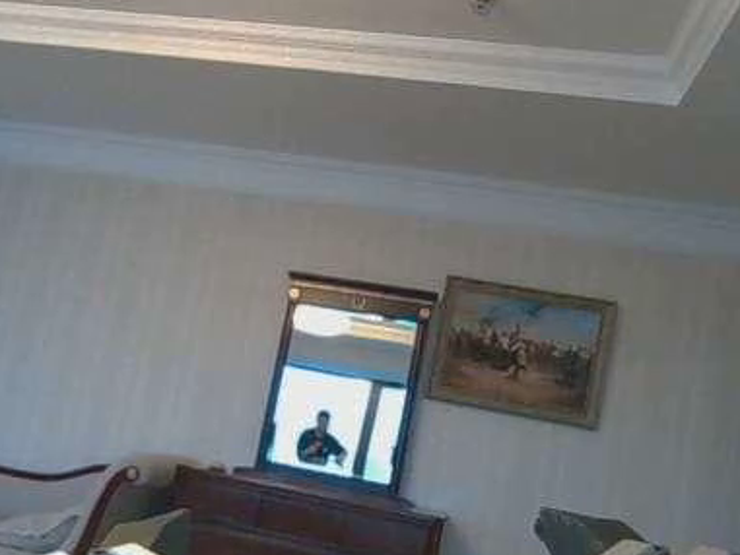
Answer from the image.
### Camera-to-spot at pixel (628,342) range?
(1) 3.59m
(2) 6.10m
(1)

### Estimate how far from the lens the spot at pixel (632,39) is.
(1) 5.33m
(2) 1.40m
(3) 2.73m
(3)

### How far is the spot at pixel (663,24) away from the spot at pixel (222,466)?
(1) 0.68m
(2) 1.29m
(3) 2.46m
(3)

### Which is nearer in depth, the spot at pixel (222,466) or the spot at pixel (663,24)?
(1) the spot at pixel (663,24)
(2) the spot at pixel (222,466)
(1)

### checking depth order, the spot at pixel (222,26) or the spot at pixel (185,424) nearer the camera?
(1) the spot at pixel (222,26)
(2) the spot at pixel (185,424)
(1)

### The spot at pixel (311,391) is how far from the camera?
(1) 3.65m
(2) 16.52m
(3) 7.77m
(1)

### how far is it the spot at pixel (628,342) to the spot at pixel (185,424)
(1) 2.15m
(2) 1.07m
(1)

